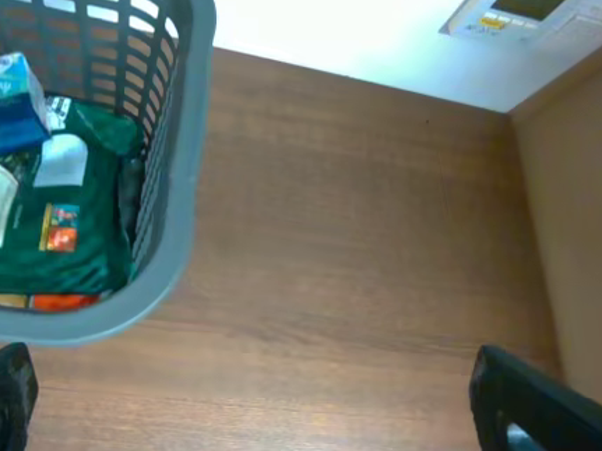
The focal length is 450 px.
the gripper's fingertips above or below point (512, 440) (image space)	above
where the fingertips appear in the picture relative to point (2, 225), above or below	below
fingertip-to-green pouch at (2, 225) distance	14.4 in
